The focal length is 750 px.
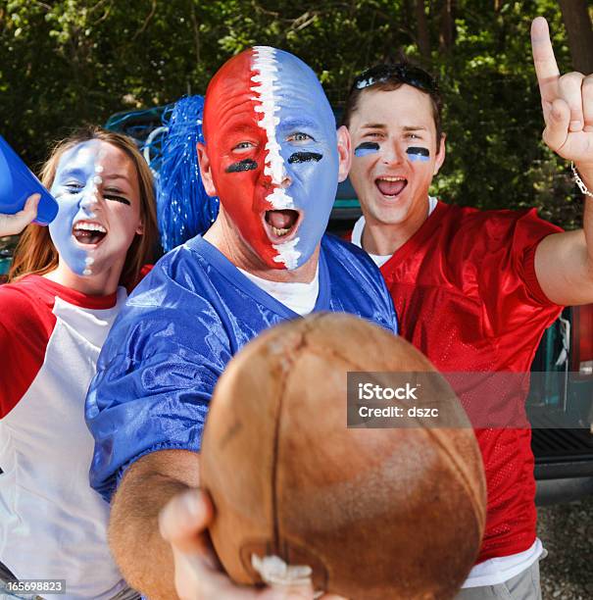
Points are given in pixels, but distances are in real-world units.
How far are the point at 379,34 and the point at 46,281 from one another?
7678mm

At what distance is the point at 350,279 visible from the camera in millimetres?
1975

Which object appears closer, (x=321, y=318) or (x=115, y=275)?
(x=321, y=318)

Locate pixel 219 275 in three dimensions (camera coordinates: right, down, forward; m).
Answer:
(-0.17, -0.05, 1.62)

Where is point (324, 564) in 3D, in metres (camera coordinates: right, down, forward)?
(0.03, 0.31, 0.88)

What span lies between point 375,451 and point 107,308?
158 cm

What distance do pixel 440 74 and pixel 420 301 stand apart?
17.4 ft

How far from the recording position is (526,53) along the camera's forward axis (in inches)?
296

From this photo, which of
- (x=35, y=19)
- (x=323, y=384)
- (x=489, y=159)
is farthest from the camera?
(x=35, y=19)

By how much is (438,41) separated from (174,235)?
776 cm

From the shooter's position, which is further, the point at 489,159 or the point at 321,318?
the point at 489,159

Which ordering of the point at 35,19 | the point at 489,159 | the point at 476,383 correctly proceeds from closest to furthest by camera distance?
the point at 476,383 < the point at 489,159 < the point at 35,19

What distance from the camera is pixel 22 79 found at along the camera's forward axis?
9242 millimetres

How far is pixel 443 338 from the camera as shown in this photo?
7.10 feet

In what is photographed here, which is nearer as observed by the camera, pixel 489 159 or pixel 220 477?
pixel 220 477

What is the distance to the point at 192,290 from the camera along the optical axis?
61.3 inches

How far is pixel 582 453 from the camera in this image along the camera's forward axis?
3309 mm

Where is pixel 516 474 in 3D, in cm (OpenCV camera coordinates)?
(64, 51, 218)

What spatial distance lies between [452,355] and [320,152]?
2.56ft

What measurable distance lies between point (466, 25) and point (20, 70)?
212 inches

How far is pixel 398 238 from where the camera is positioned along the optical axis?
7.89ft

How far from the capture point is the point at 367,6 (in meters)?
8.71

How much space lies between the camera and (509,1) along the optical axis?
8.04 metres
